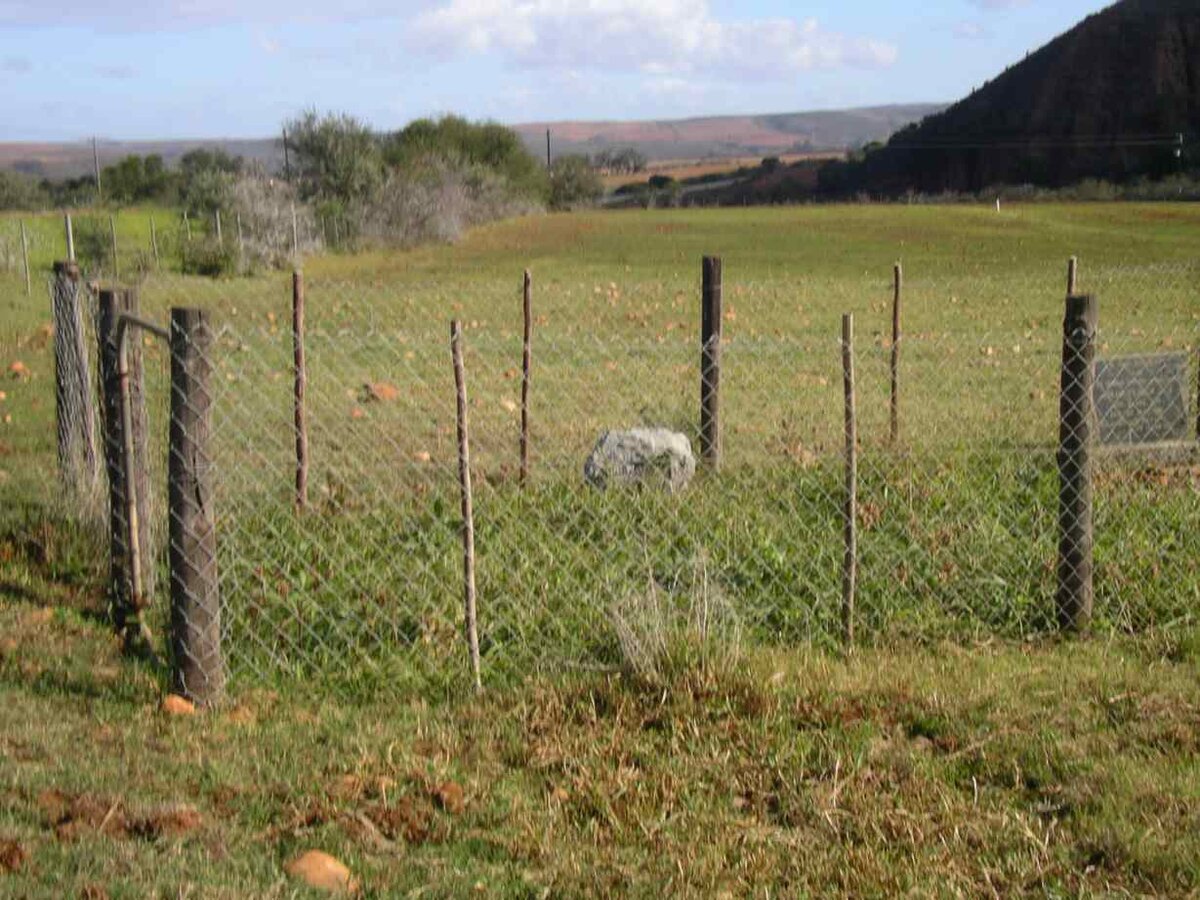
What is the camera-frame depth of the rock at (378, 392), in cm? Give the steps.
Edge pixels: (362, 392), (398, 392)
Actual size parallel to the image plane: about 28.5 cm
Apparent size = 398 - 362 = 36 px
Focal length: about 1840 px
Distance from the camera = focal length * actual size / apparent size = 1840 * 28.5 / 36 = 1456.7 cm
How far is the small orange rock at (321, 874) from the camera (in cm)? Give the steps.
Edge pixels: (292, 858), (355, 889)
Actual size parallel to the image plane: about 16.5 cm
Apparent size = sqrt((355 - 292)^2 + (889 - 858)^2) = 70 px
Distance from the camera = focal length * actual size / apparent size = 1840 * 16.5 / 70 = 433.7 cm
